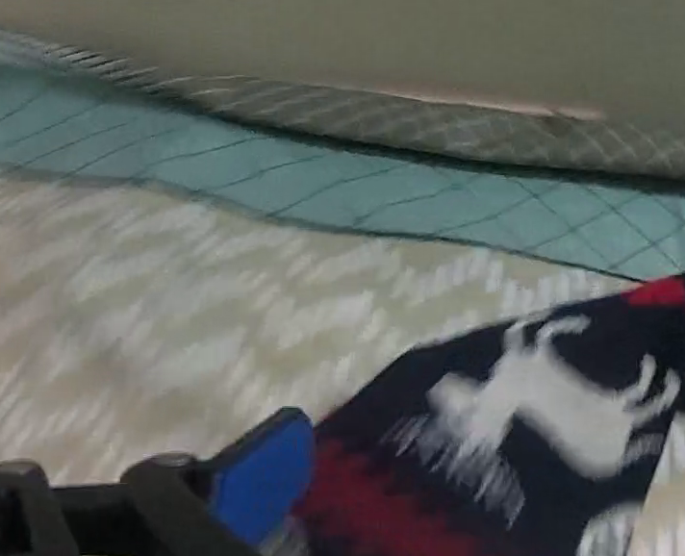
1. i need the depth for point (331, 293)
about 0.250 m
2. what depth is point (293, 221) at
about 0.275 m
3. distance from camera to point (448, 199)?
about 0.285 m
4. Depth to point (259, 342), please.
about 0.236 m
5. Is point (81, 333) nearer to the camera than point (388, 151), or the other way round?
point (81, 333)
